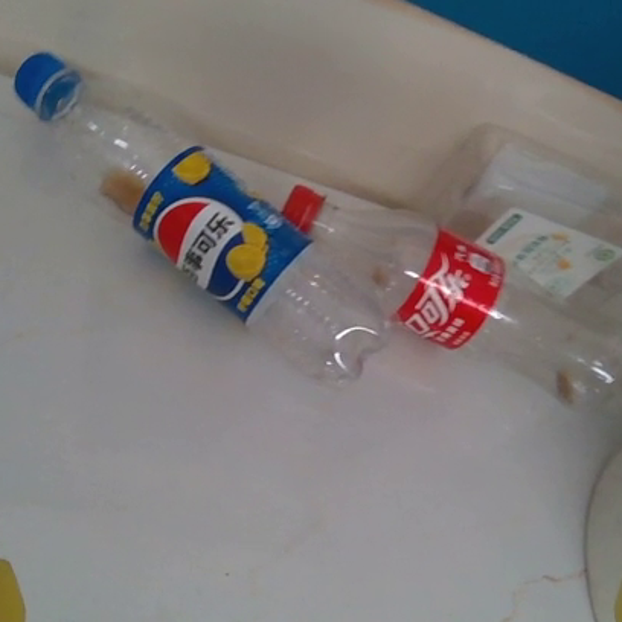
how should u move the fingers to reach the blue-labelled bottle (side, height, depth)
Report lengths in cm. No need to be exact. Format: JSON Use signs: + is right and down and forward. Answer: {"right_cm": -5, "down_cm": 0, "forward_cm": 22}
